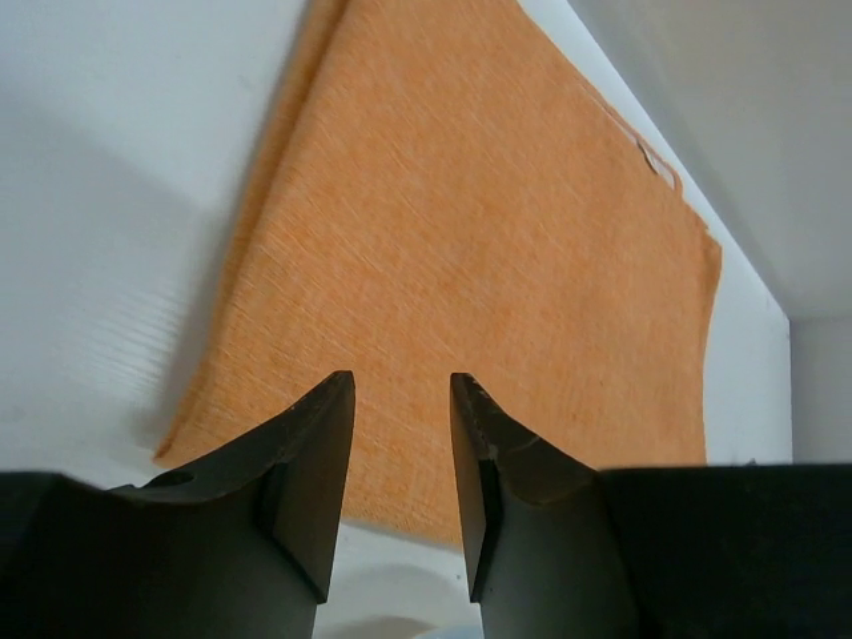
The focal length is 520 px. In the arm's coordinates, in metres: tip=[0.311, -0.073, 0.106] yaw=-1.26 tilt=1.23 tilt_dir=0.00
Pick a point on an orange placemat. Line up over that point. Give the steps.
Orange placemat: at (466, 216)
Spot straight below the gripper: (262, 406)
Offset right in the picture ≈ 0.116 m
Offset up in the picture ≈ 0.119 m
Picture right, in the arm's axes = (cos(yaw), sin(yaw)) = (cos(-1.26), sin(-1.26)) = (0.306, -0.952)
Picture up, in the arm's axes = (-sin(yaw), cos(yaw)) = (0.952, 0.306)
Move = offset right * picture right + offset up * picture up = 0.116 * (0.306, -0.952) + 0.119 * (0.952, 0.306) = (0.149, -0.074) m
Target = tip + move = (0.311, -0.073) + (0.149, -0.074) = (0.460, -0.147) m
Distance to move = sqrt(0.149^2 + (-0.074)^2) = 0.166 m
Lined up already (within 0.02 m)? 0.166 >= 0.02, so no
